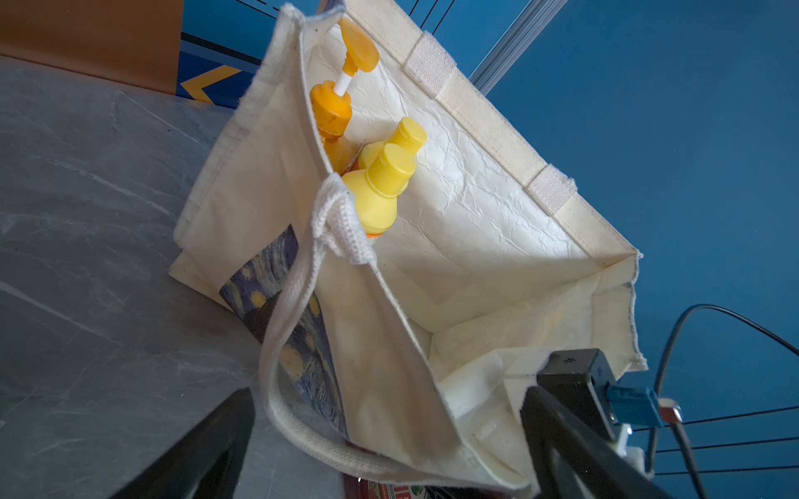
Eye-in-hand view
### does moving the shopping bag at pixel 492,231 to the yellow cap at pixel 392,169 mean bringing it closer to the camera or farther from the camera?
Closer

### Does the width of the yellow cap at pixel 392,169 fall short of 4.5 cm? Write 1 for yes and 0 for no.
1

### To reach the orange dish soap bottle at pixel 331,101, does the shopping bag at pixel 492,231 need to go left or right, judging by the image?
Left

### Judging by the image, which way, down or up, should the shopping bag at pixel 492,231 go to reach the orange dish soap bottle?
Up

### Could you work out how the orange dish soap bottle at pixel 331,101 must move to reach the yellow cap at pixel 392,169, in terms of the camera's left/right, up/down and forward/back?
Right: 4.7 cm, down: 5.2 cm, back: 1.4 cm

